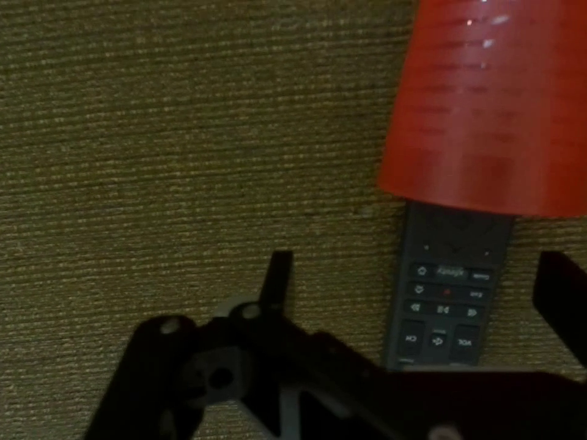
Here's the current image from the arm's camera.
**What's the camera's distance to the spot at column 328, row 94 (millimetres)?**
Its depth is about 192mm.

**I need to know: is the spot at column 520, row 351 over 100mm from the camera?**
Yep.

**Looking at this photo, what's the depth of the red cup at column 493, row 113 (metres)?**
Roughly 0.133m from the viewpoint.

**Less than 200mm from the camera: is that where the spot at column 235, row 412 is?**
Nope.

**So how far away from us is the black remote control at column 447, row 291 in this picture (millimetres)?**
192mm or so.

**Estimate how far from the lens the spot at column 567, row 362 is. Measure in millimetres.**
The spot at column 567, row 362 sits about 211mm away.

